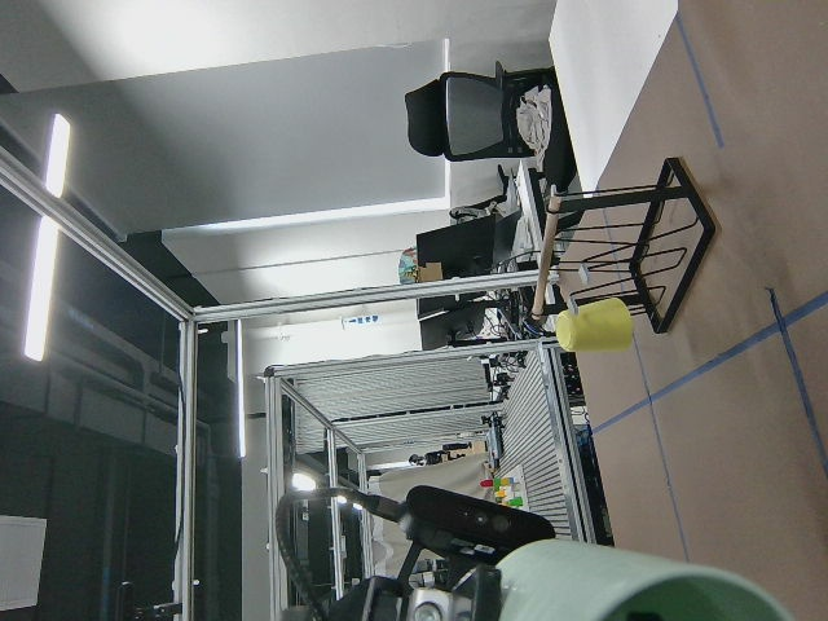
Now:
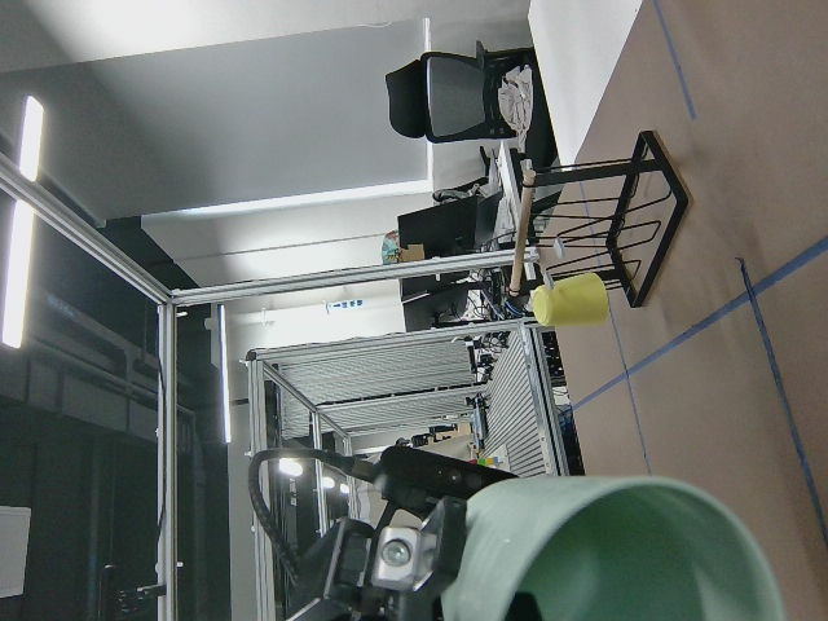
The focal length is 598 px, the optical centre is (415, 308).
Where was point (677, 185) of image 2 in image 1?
[704, 213]
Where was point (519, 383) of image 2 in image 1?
[536, 404]
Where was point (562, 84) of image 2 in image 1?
[583, 107]
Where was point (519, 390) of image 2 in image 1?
[536, 410]
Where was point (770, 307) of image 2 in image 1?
[801, 339]
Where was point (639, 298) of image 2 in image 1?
[664, 324]
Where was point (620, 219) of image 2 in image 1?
[644, 245]
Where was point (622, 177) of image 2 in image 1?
[647, 204]
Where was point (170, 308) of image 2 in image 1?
[191, 325]
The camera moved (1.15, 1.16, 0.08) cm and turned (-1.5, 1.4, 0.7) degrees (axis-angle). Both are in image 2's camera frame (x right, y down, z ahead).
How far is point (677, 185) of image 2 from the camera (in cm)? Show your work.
Match in image 1: (704, 213)
Lens distortion: small
Corrected for the turn = (704, 213) rotated by (1.5, -1.4, -0.7) degrees = (686, 195)
Parallax in y = 195 − 185 = 10 px
Pixels from centre = 195 − 308 = -113 px
Depth = (focal length × move down − pixels from centre × move ahead) ÷ parallax = (598 × 1.16 − (-113) × 0.08) ÷ 10 = (693.68 − (-9.04)) ÷ 10 = 702.72 ÷ 10 = 70.3 cm
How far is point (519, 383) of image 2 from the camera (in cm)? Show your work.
Match in image 1: (536, 404)
Lens distortion: small
Corrected for the turn = (536, 404) rotated by (1.5, -1.4, -0.7) degrees = (521, 386)
Parallax in y = 386 − 383 = 3 px, too small to triangulate
Depth ≈ 217.2 cm
